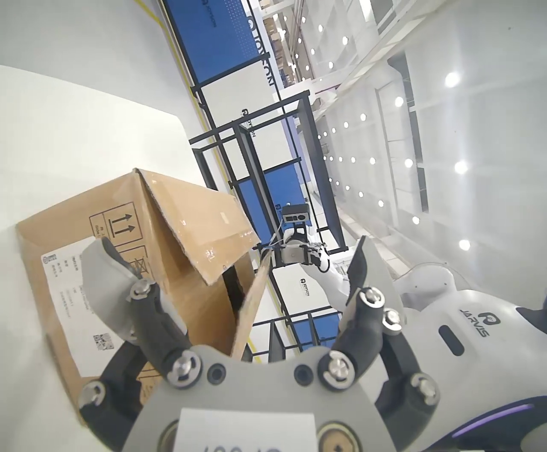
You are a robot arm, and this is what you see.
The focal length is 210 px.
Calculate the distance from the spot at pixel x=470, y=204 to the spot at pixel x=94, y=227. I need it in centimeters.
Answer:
approx. 625.1 centimeters
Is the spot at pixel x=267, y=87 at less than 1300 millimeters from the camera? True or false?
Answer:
false
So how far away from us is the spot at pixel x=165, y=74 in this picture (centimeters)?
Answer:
approx. 205.8 centimeters
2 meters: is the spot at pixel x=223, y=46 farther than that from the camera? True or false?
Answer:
true
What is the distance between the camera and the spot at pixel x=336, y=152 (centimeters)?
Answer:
approx. 808.4 centimeters
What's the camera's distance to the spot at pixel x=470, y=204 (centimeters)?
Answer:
approx. 421.0 centimeters
